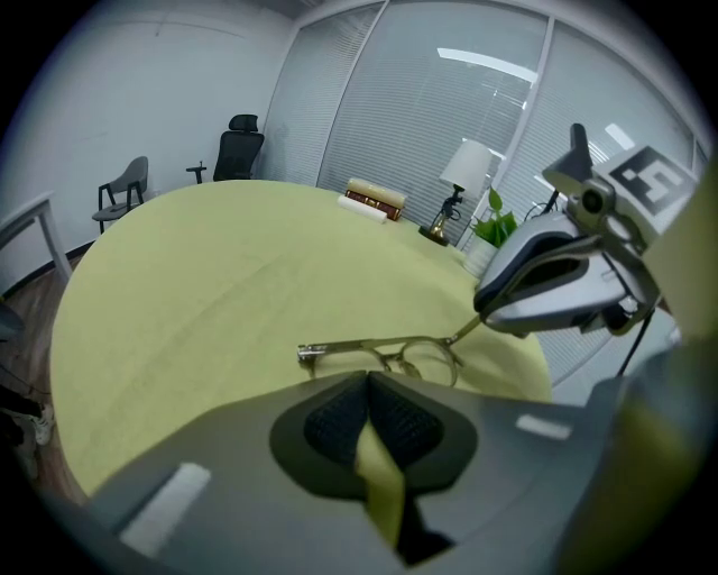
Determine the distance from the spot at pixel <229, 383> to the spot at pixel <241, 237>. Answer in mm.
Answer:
202
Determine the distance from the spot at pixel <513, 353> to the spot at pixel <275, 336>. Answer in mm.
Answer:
316
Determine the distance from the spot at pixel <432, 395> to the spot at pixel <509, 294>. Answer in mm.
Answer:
87
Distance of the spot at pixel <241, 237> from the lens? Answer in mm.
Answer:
208
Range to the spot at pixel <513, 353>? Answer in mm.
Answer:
198
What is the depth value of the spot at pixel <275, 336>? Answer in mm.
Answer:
121
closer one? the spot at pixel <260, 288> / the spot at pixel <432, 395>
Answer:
spot at pixel <432, 395>
